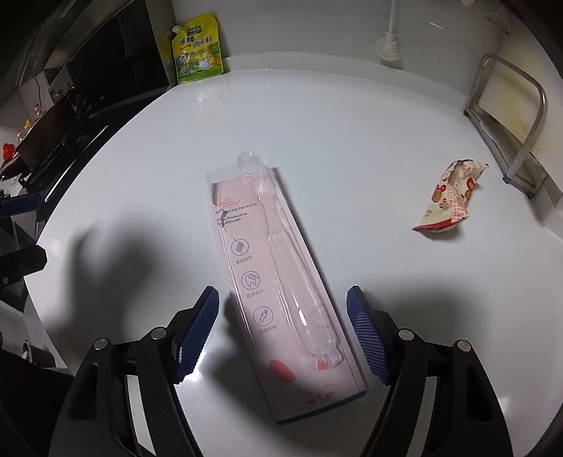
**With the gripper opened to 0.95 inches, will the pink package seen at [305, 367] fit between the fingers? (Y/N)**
N

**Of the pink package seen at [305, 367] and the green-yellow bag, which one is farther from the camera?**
the green-yellow bag

